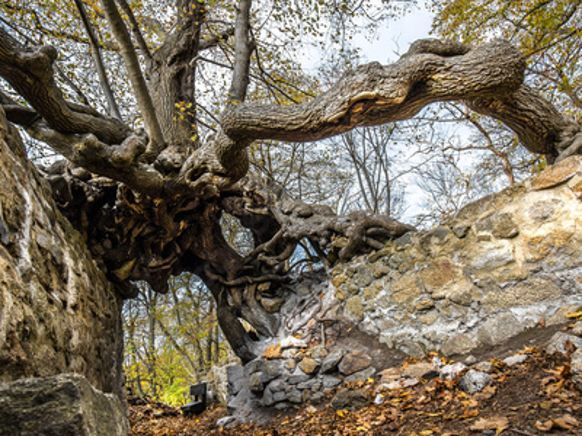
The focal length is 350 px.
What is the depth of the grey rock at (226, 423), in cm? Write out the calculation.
Endpoints: (215, 424), (237, 420)
Physical size ≈ 28.4 cm
Apparent size = √((237 − 215)² + (424 − 420)²) = 22 px
Distance from the camera = focal length × physical size / apparent size = 350 × 28.4 / 22 = 451.8 cm
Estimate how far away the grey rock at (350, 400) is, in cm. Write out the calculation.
Endpoints: (331, 400), (370, 397)
Physical size ≈ 36.4 cm
Apparent size = √((370 − 331)² + (400 − 397)²) = 39 px
Distance from the camera = focal length × physical size / apparent size = 350 × 36.4 / 39 = 326.7 cm
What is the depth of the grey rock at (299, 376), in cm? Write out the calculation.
Endpoints: (289, 383), (304, 373)
Physical size ≈ 22.7 cm
Apparent size = √((304 − 289)² + (383 − 373)²) = 18 px
Distance from the camera = focal length × physical size / apparent size = 350 × 22.7 / 18 = 441.4 cm
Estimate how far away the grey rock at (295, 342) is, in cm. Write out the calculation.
Endpoints: (279, 343), (306, 342)
Physical size ≈ 35.6 cm
Apparent size = √((306 − 279)² + (343 − 342)²) = 27 px
Distance from the camera = focal length × physical size / apparent size = 350 × 35.6 / 27 = 461.5 cm
